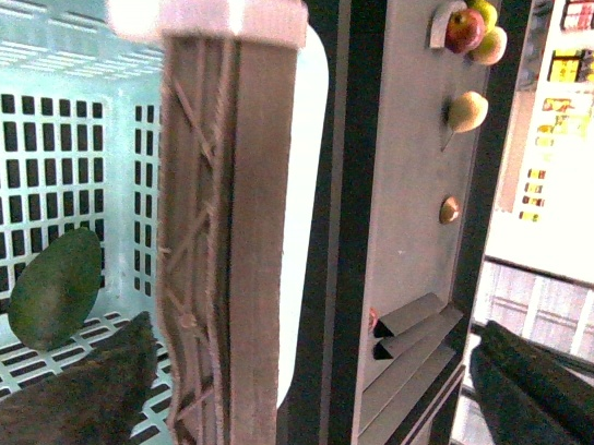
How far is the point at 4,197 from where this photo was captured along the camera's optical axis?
0.316 metres

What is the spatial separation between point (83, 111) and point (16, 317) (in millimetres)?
169

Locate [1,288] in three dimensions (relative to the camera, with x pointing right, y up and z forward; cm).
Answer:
(-23.1, -5.1, 32.7)

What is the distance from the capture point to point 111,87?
13.93 inches

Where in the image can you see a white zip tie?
(208, 12)

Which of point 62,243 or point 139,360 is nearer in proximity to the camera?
point 139,360

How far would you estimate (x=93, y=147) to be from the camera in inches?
14.18

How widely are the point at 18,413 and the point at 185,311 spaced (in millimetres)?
37

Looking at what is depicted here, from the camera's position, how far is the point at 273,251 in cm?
10.4

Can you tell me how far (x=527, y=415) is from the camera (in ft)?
0.276

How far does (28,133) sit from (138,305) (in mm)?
173

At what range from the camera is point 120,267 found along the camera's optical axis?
1.313ft

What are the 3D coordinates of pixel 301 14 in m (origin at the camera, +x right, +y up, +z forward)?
(0.001, 0.046, 0.098)

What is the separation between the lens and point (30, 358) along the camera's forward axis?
32.0cm

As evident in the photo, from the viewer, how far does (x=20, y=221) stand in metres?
0.328

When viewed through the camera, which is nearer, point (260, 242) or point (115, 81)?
point (260, 242)

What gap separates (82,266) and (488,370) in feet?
1.046
